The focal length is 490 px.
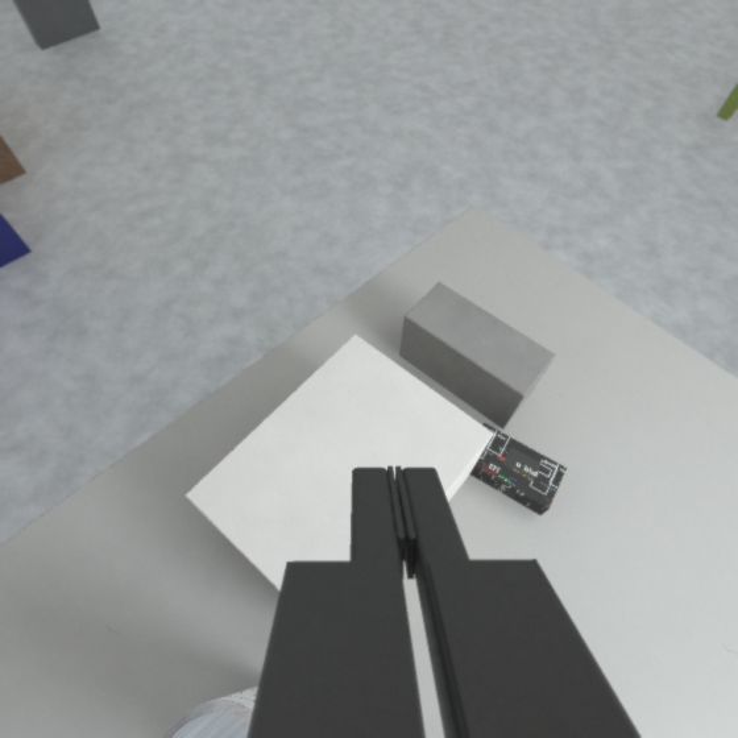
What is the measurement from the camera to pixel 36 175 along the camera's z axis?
5.566ft

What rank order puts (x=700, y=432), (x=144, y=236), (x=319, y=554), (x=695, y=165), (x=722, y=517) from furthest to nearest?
(x=695, y=165) → (x=144, y=236) → (x=700, y=432) → (x=722, y=517) → (x=319, y=554)

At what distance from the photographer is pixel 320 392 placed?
1.066 feet

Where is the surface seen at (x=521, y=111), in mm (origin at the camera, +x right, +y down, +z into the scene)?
(605, -1024, 1930)

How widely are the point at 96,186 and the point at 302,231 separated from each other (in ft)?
2.459

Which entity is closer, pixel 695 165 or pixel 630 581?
pixel 630 581

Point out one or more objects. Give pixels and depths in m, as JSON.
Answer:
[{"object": "box", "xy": [318, 452], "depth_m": 0.303}, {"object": "block", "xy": [472, 353], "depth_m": 0.375}]

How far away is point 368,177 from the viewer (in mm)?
1718

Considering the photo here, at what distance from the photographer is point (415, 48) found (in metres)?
2.160

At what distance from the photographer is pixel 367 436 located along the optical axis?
309 millimetres

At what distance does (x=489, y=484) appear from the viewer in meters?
0.383

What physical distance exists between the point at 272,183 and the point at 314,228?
26.8 centimetres

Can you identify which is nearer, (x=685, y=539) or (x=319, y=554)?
(x=319, y=554)

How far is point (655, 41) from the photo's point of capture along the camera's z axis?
2.218 metres

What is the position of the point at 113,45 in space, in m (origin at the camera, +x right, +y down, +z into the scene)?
(-1.121, -1.422, 2.135)

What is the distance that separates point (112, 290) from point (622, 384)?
1435mm

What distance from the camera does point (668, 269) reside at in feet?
4.982

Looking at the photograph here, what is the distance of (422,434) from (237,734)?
0.586 feet
